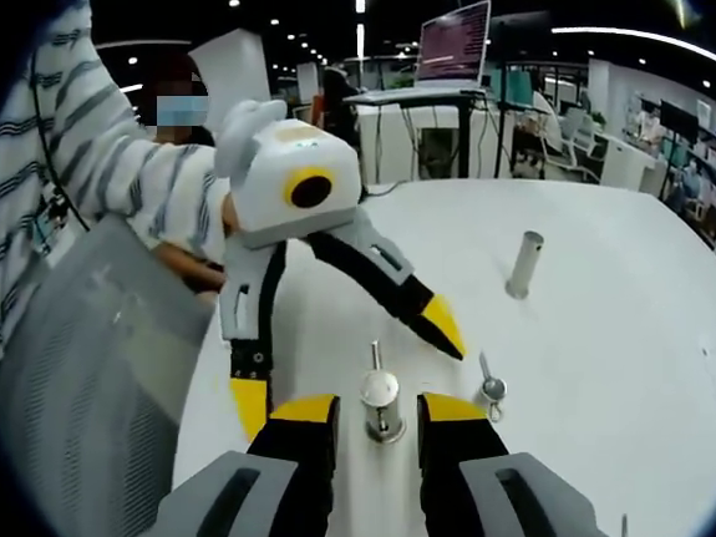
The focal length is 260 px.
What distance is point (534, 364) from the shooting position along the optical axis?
164mm

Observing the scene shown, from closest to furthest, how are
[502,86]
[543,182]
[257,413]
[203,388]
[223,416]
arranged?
[257,413]
[223,416]
[203,388]
[543,182]
[502,86]

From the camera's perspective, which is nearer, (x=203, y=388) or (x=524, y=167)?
(x=203, y=388)

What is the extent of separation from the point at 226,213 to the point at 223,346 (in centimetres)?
12.3

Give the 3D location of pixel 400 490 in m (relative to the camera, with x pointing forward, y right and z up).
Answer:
(0.115, 0.024, -0.132)

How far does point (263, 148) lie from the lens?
4.55 inches

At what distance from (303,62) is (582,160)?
515.5 centimetres

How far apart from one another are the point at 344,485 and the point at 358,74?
221.99 inches

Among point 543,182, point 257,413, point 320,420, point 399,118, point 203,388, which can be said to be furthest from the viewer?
point 399,118

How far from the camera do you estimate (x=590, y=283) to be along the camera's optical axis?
216 millimetres

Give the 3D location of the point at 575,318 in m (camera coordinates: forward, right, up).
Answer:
(0.187, 0.210, -0.046)

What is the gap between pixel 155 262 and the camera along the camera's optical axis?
0.215 metres

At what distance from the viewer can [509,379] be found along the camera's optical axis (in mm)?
161

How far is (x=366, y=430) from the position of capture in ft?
0.492

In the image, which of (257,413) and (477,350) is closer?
(257,413)

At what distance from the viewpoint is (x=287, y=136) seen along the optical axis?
0.396 ft

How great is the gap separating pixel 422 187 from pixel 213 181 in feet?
1.148

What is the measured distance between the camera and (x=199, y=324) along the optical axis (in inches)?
9.45

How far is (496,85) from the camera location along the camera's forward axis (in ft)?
4.231

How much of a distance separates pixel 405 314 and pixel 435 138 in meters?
2.068

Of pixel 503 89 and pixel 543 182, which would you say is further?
pixel 503 89

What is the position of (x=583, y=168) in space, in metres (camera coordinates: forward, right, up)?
(2.256, 2.830, 1.320)

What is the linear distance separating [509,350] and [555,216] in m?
0.294
